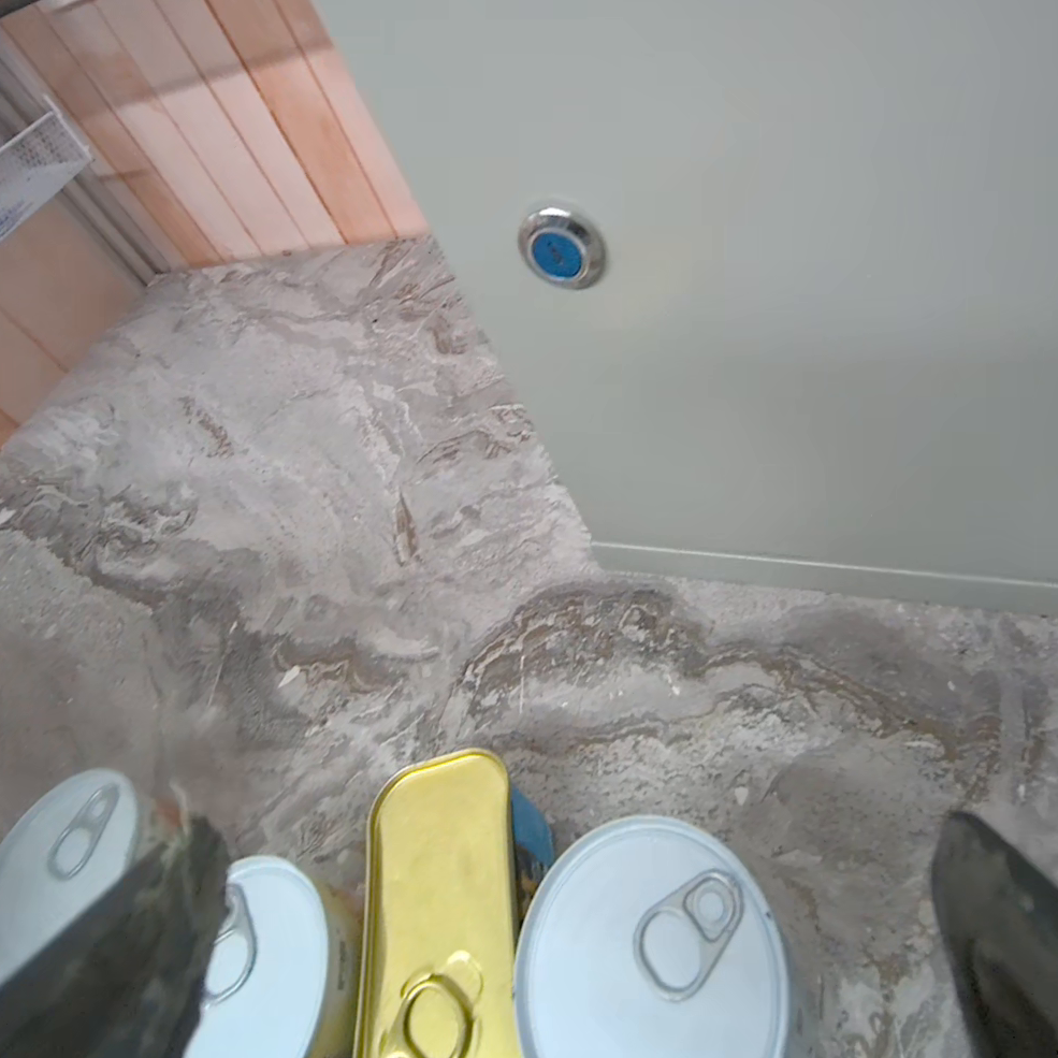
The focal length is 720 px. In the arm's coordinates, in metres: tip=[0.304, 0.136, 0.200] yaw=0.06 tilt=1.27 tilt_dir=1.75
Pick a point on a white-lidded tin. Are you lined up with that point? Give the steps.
White-lidded tin: pixel (661, 1001)
Spot straight below the gripper: (744, 1019)
Error right in the picture: about -0.021 m
Error up in the picture: about 0.004 m
Picture right, in the arm's axes = (cos(yaw), sin(yaw)) = (cos(0.06), sin(0.06)) = (0.998, 0.060)
Picture up, in the arm's axes = (-sin(yaw), cos(yaw)) = (-0.060, 0.998)
Move = error right * picture right + error up * picture up = -0.021 * (0.998, 0.060) + 0.004 * (-0.060, 0.998) = (-0.021, 0.003) m
New position = tip + move = (0.304, 0.136) + (-0.021, 0.003) = (0.283, 0.139) m
Length of the move = sqrt((-0.021)^2 + 0.003^2) = 0.021 m
Lined up (within 0.02 m)? 0.021 >= 0.02, so no
